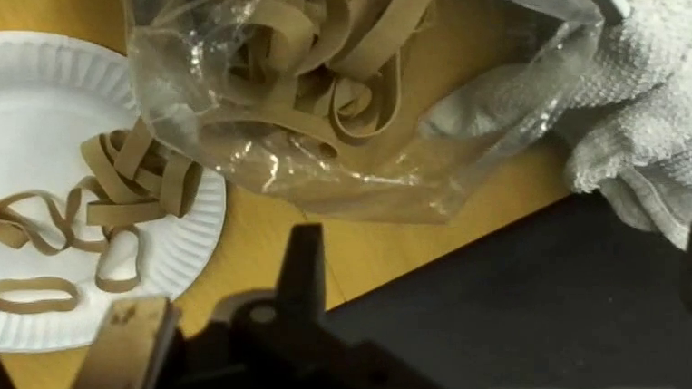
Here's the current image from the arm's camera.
Between the spot at 93,33 and the spot at 34,283, the lens is nearest to the spot at 93,33.
The scene depth at the spot at 630,236 is 54.5 centimetres.
Judging by eye, the spot at 47,17 is 37.6 centimetres from the camera.
